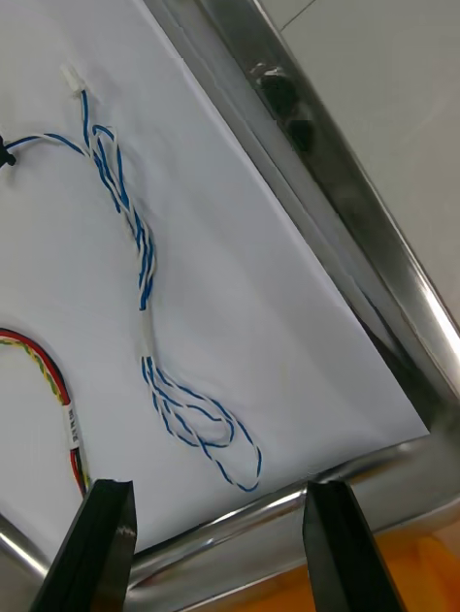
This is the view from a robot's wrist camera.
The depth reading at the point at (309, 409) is 164 millimeters.
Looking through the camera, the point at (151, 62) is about 119 millimeters away.
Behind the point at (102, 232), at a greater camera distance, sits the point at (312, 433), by 28 millimeters.
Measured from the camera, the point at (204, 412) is 167 millimeters away.
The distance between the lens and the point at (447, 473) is 146 millimeters.
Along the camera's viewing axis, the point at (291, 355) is 154 millimeters out.
